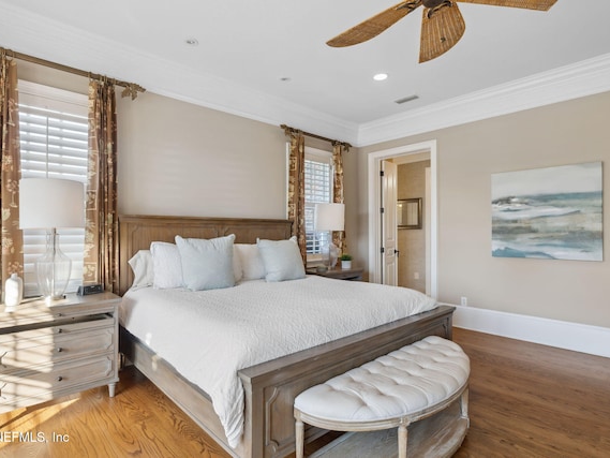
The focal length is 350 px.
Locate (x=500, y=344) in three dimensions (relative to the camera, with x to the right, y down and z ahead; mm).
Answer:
(2164, 1286, 3920)

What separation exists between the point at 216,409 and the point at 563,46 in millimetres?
4113

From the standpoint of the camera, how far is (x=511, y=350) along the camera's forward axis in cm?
375

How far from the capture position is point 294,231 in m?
4.61

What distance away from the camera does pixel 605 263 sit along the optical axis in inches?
142

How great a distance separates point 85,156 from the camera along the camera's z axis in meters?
2.99

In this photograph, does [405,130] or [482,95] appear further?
[405,130]

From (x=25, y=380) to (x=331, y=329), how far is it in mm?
2030

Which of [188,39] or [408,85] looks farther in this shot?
[408,85]

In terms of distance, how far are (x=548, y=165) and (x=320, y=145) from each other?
9.17ft

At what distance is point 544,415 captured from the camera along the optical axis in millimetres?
2449

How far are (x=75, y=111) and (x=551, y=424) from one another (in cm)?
433

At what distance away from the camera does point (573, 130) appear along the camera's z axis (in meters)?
3.78

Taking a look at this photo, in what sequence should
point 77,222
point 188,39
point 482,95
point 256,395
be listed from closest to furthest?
point 256,395
point 77,222
point 188,39
point 482,95

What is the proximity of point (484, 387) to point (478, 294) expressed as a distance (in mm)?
1777

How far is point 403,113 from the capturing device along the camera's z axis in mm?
4987

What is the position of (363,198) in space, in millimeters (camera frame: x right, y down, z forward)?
(956, -490, 5680)

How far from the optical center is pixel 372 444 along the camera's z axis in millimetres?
1948

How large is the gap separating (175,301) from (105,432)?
880 mm

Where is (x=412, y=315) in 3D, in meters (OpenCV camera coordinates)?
(0.83, 0.67, 2.71)

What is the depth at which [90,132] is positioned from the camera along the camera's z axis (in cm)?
293

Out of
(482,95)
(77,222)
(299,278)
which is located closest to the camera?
(77,222)

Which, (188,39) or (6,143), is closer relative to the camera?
(6,143)
